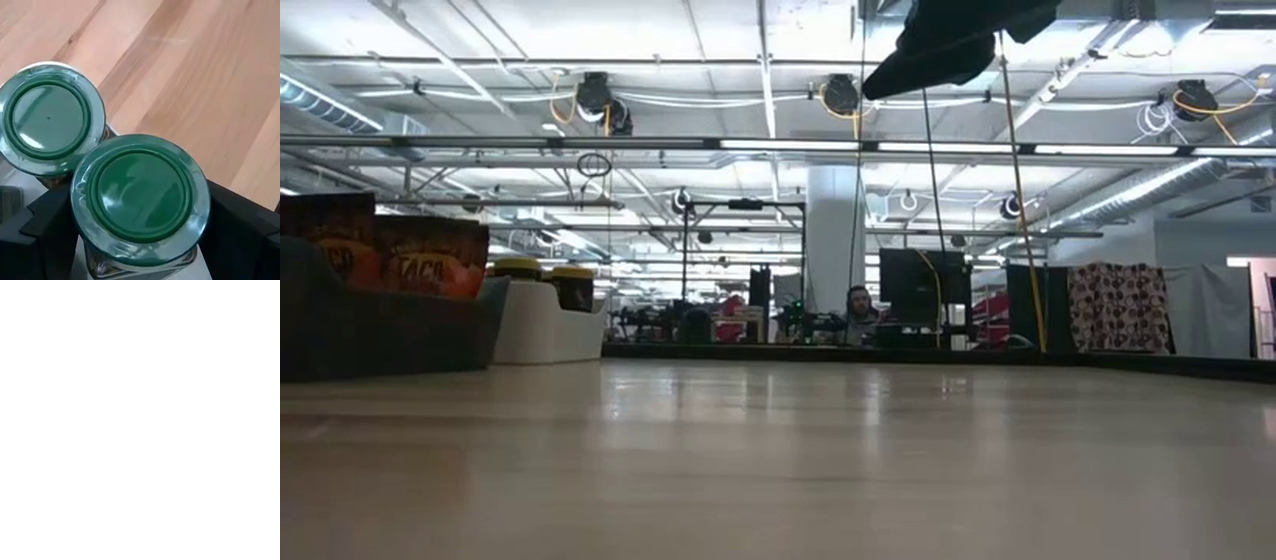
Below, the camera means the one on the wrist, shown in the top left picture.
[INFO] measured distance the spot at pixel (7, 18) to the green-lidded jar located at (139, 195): 21.3 cm.
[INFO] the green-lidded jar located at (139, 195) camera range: 8.0 cm.
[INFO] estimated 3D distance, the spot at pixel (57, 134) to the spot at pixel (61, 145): 0.5 cm.
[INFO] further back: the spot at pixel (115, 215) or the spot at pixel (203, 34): The spot at pixel (203, 34).
